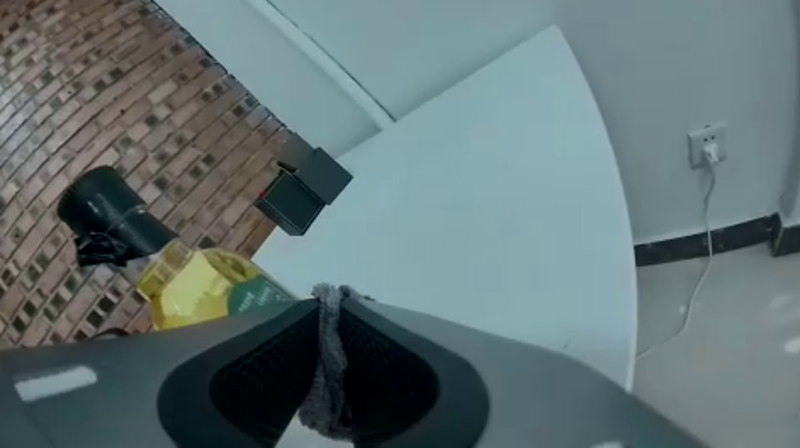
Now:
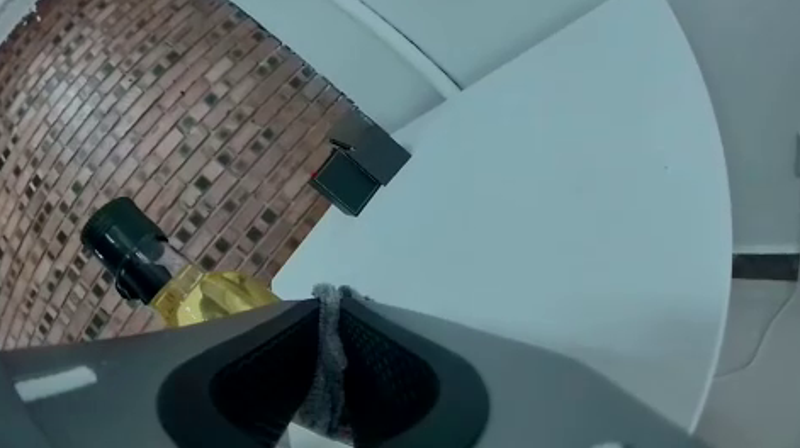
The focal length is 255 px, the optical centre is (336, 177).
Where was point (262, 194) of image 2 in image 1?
[200, 221]
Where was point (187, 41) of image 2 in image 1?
[133, 59]
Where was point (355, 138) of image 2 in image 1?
[301, 161]
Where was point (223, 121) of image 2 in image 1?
[162, 144]
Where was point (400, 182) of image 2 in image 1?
[342, 203]
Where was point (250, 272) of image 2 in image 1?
hidden
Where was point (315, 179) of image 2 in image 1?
[262, 199]
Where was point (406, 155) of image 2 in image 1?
[348, 177]
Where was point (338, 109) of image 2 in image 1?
[279, 139]
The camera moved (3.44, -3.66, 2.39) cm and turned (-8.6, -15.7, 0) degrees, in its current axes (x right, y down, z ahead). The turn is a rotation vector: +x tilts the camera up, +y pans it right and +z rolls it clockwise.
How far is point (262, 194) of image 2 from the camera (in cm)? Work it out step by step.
Match in image 1: (200, 221)
Lens distortion: too large to triangulate
Depth by eye ≈ 80.6 cm
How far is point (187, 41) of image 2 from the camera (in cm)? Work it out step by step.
Match in image 1: (133, 59)
Lens distortion: too large to triangulate
Depth by eye ≈ 77.9 cm
